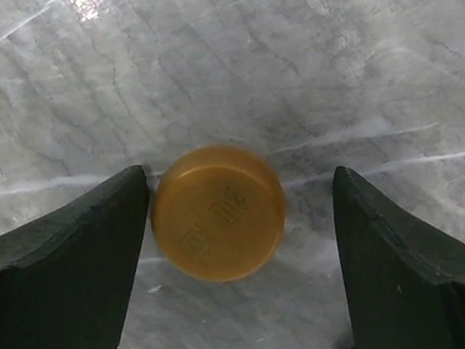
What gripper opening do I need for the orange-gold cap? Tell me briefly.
1.5 inches wide.
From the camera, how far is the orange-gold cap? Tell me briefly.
5.6 inches or so.
